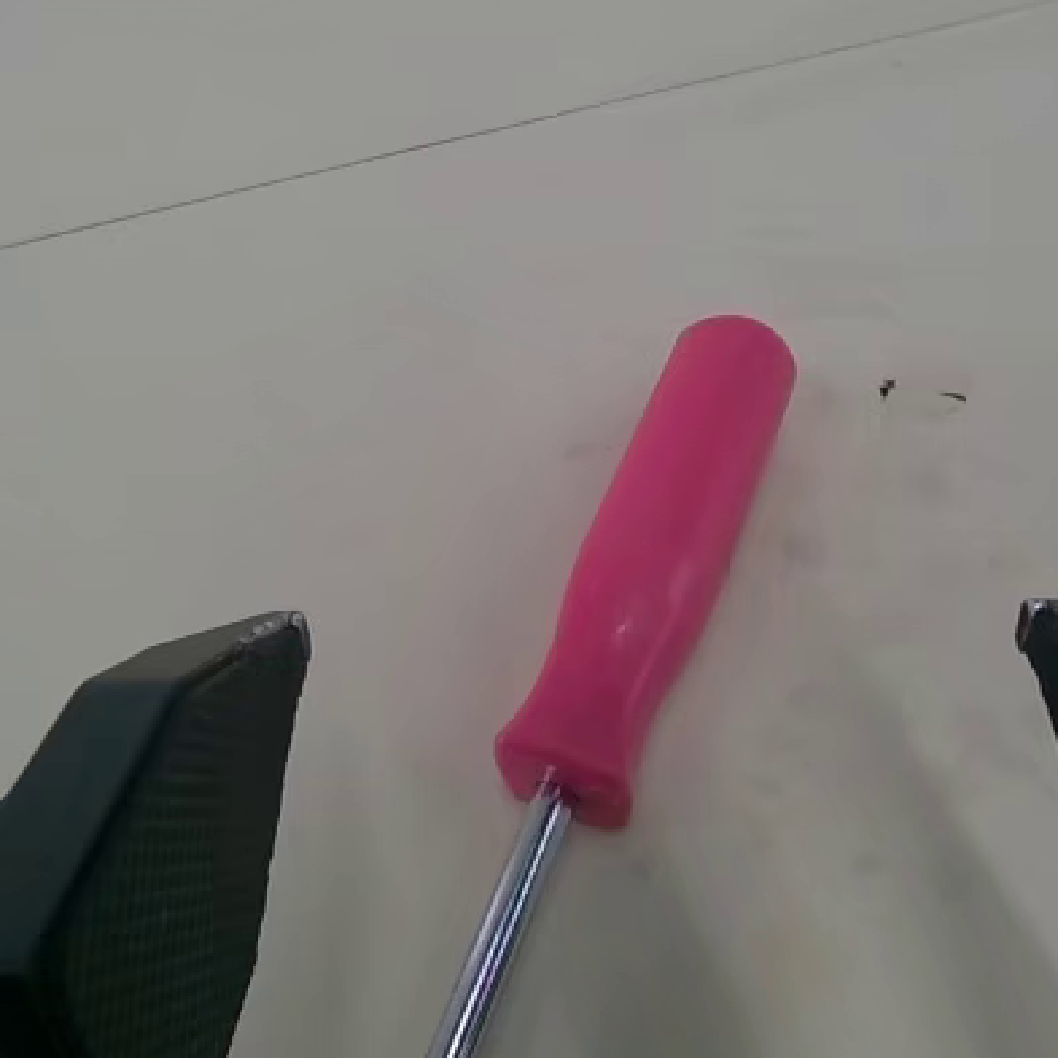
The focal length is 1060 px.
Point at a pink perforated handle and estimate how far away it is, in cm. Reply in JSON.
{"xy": [660, 539], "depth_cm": 14.6}
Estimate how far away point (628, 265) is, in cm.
20.6
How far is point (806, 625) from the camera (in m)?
0.151
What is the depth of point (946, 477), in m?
0.166
